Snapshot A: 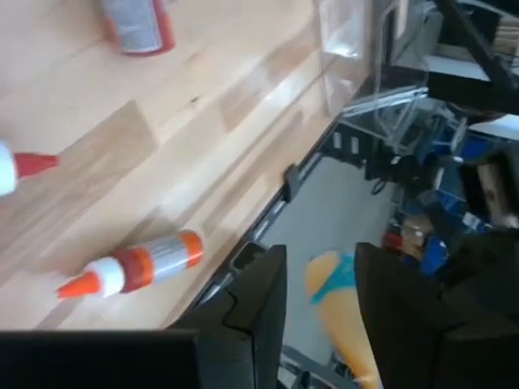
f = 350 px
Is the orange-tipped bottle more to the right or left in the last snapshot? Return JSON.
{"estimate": "left"}
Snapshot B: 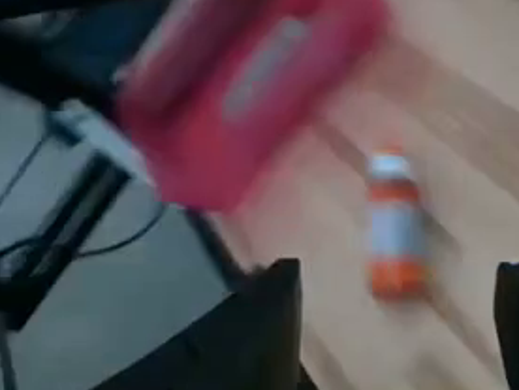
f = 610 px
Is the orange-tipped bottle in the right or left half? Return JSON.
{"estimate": "right"}
